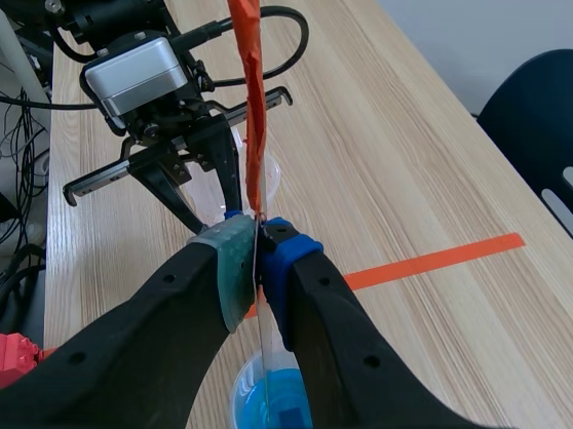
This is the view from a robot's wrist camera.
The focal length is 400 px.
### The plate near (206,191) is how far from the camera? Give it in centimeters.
47.2 cm

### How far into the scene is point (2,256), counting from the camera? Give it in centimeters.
118.5 cm

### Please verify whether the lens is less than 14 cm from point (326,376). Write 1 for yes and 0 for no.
1

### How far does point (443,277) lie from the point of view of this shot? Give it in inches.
17.3 in

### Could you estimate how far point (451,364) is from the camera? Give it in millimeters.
383 mm

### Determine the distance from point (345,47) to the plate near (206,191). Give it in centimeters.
38.7 cm

